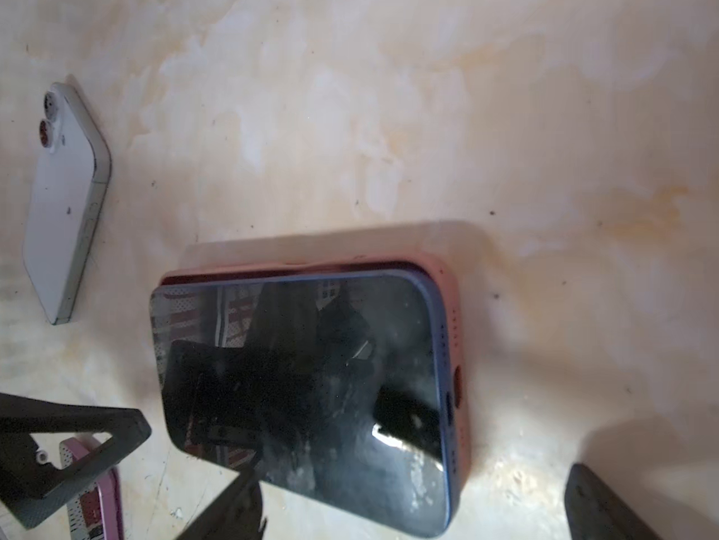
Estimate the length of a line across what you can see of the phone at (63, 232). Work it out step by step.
True span ≈ 14.9 cm
Edge pixels: (51, 323), (81, 100)
Span in the image = √((81 − 51)² + (323 − 100)²) = 225 px
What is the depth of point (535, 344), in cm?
10.0
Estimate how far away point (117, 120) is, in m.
0.202
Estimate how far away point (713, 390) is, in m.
0.081
